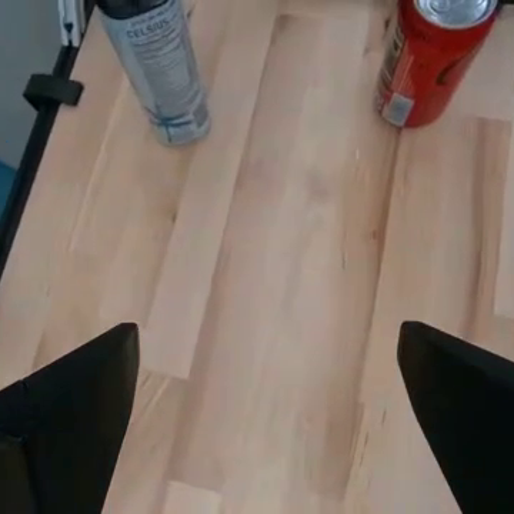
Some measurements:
Q1. Viewing this image upside down (turned, not mirrored), which side of the silver can at [150, 36] is the red can at [439, 27] on, right or left?
A1. left

Q2. If this photo were mirrored left-to-right, would the silver can at [150, 36] appear on the left or right of the red can at [439, 27]?
A2. right

